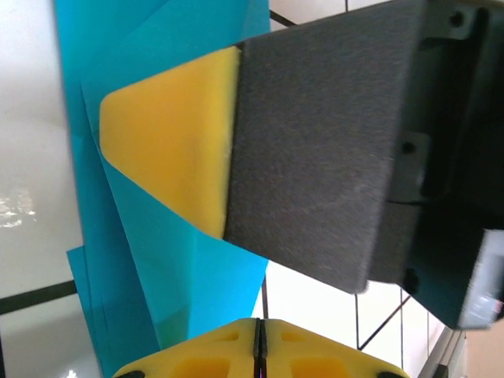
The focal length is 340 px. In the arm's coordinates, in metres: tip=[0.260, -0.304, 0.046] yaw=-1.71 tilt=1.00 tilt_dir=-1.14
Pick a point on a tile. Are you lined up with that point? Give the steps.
Tile: pixel (53, 374)
Going straight down, the gripper lands at: (175, 311)
Error right in the image ≈ -0.038 m
Error up in the image ≈ -0.008 m
Image right, in the arm's axes = (cos(yaw), sin(yaw)) = (cos(-1.71), sin(-1.71)) = (-0.139, -0.990)
Image up, in the arm's axes = (-sin(yaw), cos(yaw)) = (0.990, -0.139)
Move = error right × image right + error up × image up = -0.038 × (-0.139, -0.990) + (-0.008) × (0.990, -0.139) = (-0.003, 0.039) m
New position = tip + move = (0.260, -0.304) + (-0.003, 0.039) = (0.257, -0.265) m
Distance to move = √((-0.003)² + 0.039²) = 0.039 m
Lined up (within 0.02 m)? 0.039 ≥ 0.02, so no
